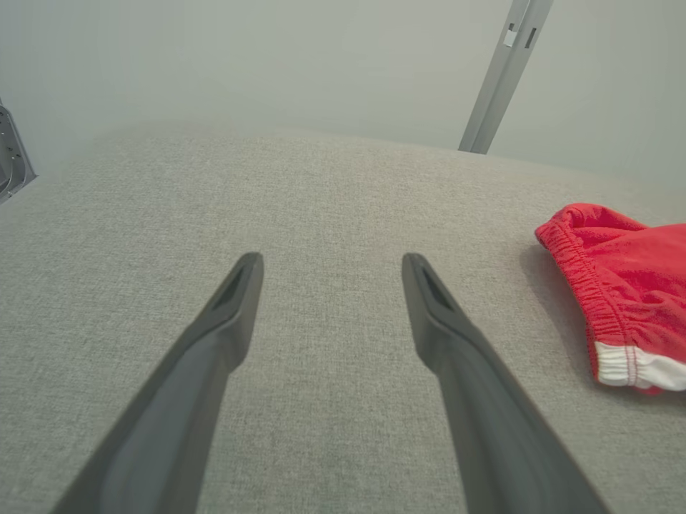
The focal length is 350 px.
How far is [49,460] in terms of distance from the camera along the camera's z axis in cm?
13.8

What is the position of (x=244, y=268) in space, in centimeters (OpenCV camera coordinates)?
(-2.8, 0.3, 9.7)

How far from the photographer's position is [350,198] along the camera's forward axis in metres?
0.31

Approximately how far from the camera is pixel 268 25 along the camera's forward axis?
58.3cm

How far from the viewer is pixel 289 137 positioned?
41.0 cm

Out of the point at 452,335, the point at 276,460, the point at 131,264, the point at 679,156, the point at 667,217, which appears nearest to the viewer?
the point at 452,335

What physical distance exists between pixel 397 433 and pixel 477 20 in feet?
2.30

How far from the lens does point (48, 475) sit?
13.5 centimetres

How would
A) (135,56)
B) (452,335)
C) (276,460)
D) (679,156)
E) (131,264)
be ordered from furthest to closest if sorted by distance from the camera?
(679,156) → (135,56) → (131,264) → (276,460) → (452,335)

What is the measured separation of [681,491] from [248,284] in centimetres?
24.1

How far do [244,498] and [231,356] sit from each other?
100 millimetres

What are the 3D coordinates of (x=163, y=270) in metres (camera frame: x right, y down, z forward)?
(-0.116, 0.008, 0.218)

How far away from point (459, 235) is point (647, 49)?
721 mm

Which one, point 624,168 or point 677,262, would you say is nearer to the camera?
point 677,262

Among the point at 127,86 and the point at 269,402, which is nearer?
the point at 269,402

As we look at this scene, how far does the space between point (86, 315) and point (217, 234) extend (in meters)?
0.10

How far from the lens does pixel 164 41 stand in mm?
581

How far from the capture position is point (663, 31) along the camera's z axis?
24.59 inches

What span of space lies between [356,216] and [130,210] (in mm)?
182

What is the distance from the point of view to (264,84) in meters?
0.65

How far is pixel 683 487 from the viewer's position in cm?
17.5

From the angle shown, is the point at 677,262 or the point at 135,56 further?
the point at 135,56

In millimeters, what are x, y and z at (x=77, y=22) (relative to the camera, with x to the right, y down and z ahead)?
(-462, -410, 538)
